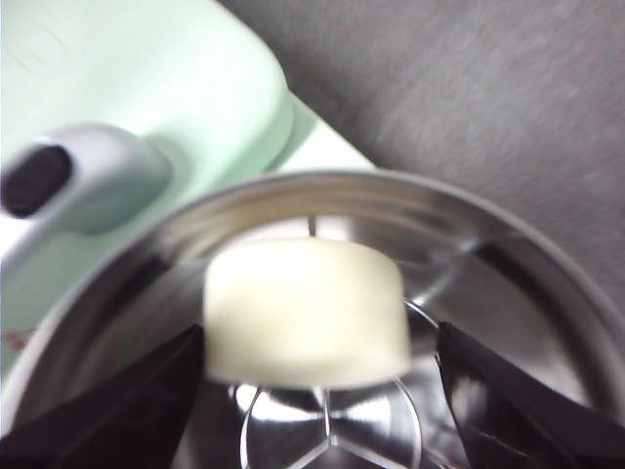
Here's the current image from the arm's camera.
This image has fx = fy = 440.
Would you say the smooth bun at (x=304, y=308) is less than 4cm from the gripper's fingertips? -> yep
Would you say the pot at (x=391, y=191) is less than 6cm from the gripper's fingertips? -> yep
